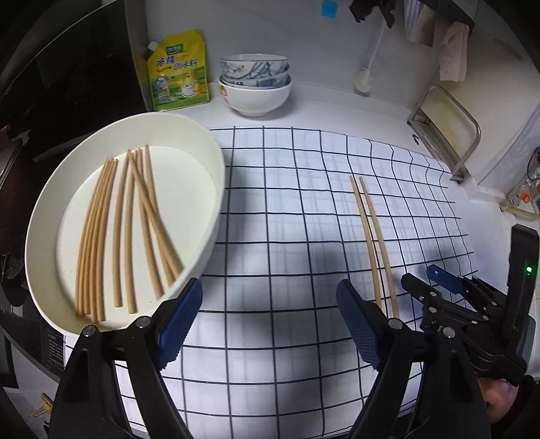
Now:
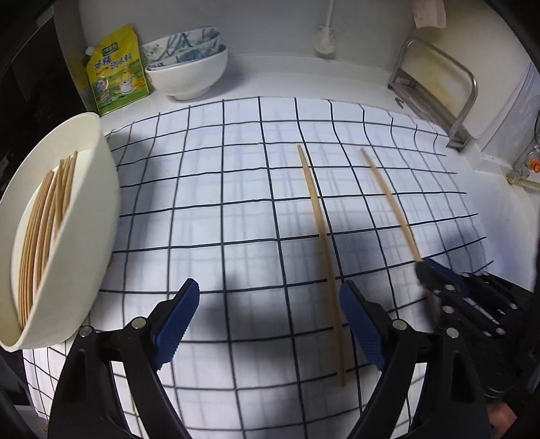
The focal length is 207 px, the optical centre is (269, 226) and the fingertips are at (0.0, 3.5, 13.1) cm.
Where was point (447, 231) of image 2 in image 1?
[444, 245]
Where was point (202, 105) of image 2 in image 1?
[275, 127]
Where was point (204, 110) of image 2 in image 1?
[276, 133]
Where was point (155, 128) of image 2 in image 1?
[232, 140]
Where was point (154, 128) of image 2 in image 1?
[231, 140]
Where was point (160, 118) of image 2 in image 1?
[236, 131]
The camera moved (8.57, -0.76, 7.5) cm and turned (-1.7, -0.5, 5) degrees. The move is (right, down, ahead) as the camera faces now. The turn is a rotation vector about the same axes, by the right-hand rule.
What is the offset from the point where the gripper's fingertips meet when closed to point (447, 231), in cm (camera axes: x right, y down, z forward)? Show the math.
Match in image 1: (444, 245)
Lens distortion: too large to triangulate
Depth ≈ 18.1 cm
Right of the camera ≈ 21.5 cm
Down from the camera ≈ 0.7 cm
From the fingertips = (right, down, depth) - fingertips = (21.5, 0.7, 18.1) - (0.0, 3.5, 13.1) = (21.5, -2.8, 5.0) cm
If I closed now, would that point be between the fingertips? no
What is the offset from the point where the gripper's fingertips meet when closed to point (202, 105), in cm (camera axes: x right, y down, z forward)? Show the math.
Match in image 1: (275, 127)
Lens distortion: too large to triangulate
Depth ≈ 23.2 cm
Right of the camera ≈ -9.0 cm
Down from the camera ≈ -16.2 cm
From the fingertips = (right, down, depth) - fingertips = (-9.0, -16.2, 23.2) - (0.0, 3.5, 13.1) = (-9.0, -19.7, 10.1) cm
If I closed now, would that point be between the fingertips? no
